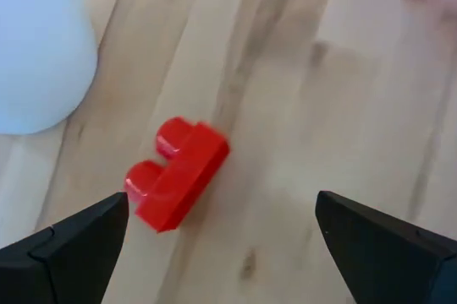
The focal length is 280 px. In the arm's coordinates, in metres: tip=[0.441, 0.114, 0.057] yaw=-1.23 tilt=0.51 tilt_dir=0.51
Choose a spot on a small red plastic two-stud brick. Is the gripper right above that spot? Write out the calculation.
Small red plastic two-stud brick: at (177, 172)
Where the gripper would land: (225, 200)
Offset right in the picture ≈ -0.026 m
Offset up in the picture ≈ 0.014 m
Picture right, in the arm's axes = (cos(yaw), sin(yaw)) = (cos(-1.23), sin(-1.23)) = (0.334, -0.942)
Picture up, in the arm's axes = (-sin(yaw), cos(yaw)) = (0.942, 0.334)
Move = offset right × picture right + offset up × picture up = -0.026 × (0.334, -0.942) + 0.014 × (0.942, 0.334) = (0.005, 0.029) m
Goal = tip + move = (0.441, 0.114) + (0.005, 0.029) = (0.446, 0.143) m
Length of the move = √(0.005² + 0.029²) = 0.029 m
Lined up (within 0.02 m)? 0.029 ≥ 0.02, so no
